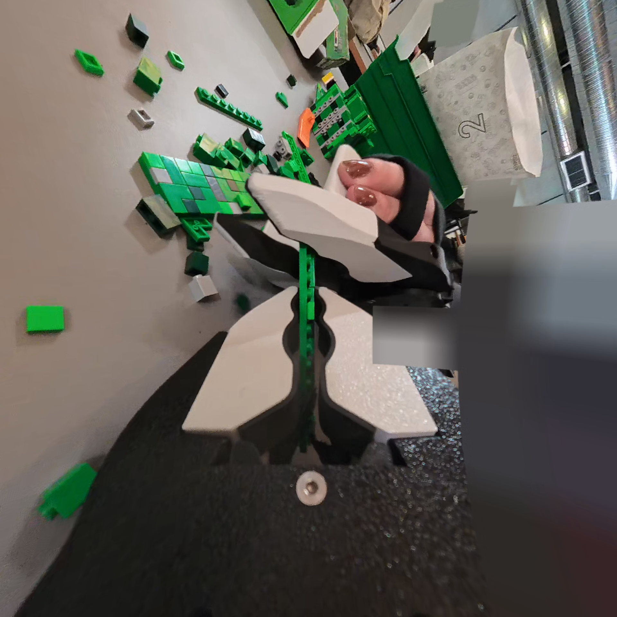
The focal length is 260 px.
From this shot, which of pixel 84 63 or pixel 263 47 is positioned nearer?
pixel 84 63

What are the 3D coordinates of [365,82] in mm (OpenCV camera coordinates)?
(96, -384, 440)

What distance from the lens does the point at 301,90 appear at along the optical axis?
36.4 centimetres

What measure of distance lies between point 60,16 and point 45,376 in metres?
0.168

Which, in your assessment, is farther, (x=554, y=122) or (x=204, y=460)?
(x=554, y=122)

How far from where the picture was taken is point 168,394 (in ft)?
0.237

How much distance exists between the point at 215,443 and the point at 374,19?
7.846ft

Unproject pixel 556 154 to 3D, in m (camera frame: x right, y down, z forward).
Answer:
(4.754, -2.945, 4.957)

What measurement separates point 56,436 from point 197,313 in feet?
0.208

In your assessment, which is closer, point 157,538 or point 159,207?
point 157,538

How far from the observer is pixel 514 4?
4.342m

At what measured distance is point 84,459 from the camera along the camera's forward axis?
0.079 m

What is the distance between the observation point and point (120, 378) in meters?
0.092

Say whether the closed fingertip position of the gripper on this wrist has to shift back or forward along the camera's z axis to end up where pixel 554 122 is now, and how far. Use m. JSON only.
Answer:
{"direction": "forward", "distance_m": 4.659}

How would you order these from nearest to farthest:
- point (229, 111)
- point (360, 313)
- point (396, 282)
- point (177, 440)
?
point (177, 440), point (360, 313), point (396, 282), point (229, 111)

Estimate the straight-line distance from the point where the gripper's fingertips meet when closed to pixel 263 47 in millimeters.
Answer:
352

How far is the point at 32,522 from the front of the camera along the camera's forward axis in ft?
0.220

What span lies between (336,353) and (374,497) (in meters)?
0.043

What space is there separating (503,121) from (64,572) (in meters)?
0.567

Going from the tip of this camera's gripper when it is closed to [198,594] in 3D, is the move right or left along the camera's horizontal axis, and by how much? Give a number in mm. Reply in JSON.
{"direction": "left", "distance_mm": 16}

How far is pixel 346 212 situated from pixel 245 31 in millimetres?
327

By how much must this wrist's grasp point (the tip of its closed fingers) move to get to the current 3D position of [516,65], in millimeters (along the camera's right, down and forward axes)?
(260, -295, 180)

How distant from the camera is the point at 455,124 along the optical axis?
0.427m

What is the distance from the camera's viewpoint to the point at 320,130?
1.110ft

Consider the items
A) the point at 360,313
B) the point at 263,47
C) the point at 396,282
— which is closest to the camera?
the point at 360,313

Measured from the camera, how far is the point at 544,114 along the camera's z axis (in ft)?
16.039

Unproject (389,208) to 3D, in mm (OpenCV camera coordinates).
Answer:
(41, -50, 131)
